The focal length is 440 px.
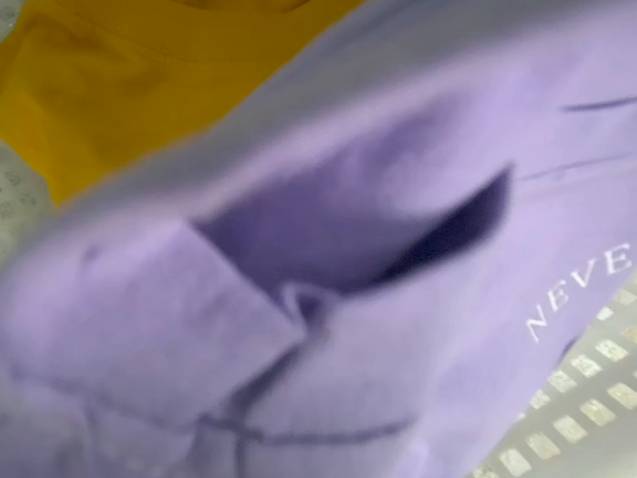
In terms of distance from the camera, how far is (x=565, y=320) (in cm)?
14.9

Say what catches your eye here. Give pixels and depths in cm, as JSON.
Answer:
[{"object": "mustard t-shirt", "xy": [213, 27], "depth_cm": 17.2}]

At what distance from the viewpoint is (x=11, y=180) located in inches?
6.53

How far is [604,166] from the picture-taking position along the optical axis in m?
0.109

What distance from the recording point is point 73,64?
0.162 metres

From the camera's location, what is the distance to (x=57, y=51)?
0.159m

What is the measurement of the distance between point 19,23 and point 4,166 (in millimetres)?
58

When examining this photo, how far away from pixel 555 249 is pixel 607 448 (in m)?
0.079

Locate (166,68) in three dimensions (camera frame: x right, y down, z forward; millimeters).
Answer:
(-66, -69, 173)

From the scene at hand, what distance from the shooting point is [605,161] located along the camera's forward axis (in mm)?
107

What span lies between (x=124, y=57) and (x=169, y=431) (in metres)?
0.143

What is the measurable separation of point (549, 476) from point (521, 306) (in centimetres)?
6.4

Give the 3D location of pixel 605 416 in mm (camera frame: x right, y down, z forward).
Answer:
(90, 52, 174)

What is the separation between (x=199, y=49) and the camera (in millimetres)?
174

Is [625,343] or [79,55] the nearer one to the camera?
[79,55]

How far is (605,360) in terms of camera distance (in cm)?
18.5
